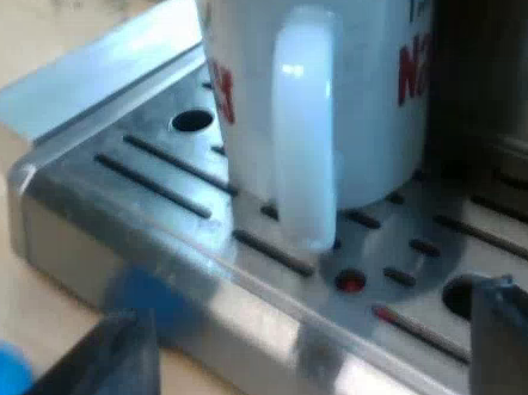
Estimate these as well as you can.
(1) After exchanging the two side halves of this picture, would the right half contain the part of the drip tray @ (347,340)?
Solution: no
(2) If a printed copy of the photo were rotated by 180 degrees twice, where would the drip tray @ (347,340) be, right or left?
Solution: right
